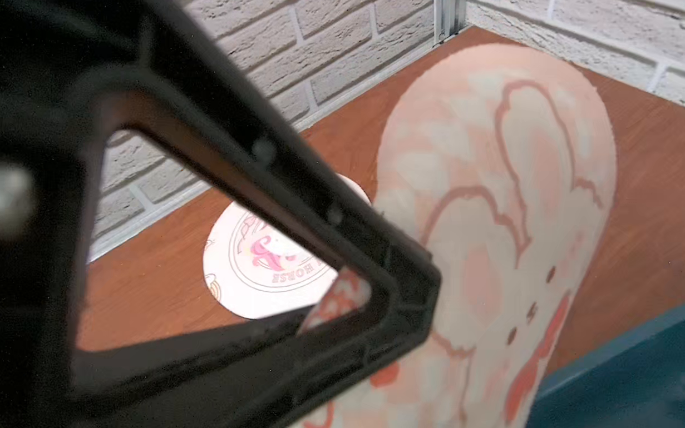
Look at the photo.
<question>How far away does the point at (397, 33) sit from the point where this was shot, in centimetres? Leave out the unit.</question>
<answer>58</answer>
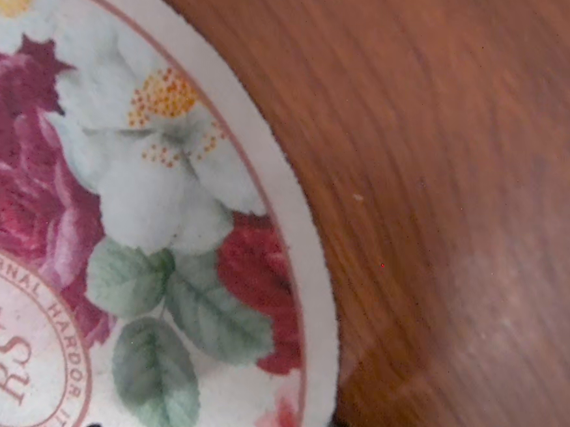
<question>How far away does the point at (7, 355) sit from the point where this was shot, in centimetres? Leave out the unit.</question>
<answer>10</answer>
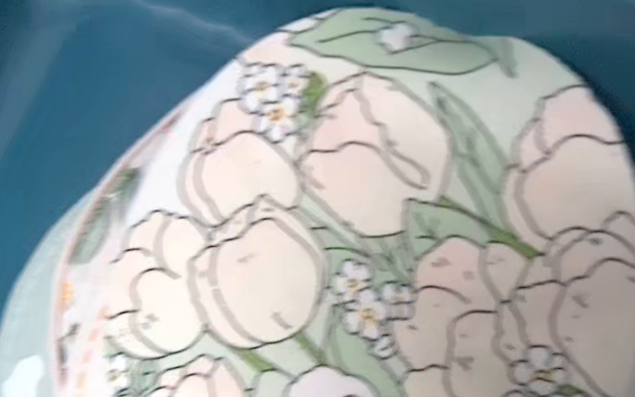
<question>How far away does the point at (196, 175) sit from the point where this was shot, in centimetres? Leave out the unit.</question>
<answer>19</answer>
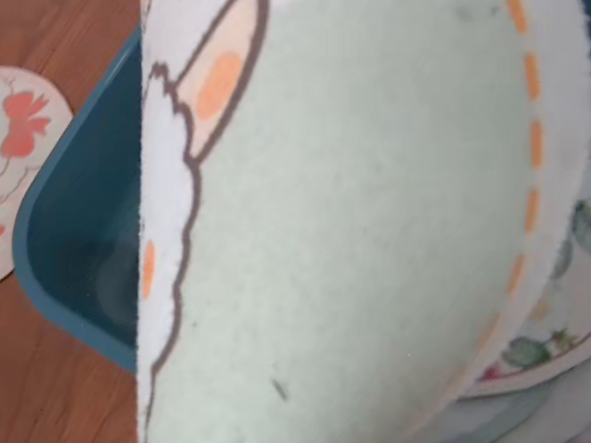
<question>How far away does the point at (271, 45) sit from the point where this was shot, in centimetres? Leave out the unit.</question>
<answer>8</answer>
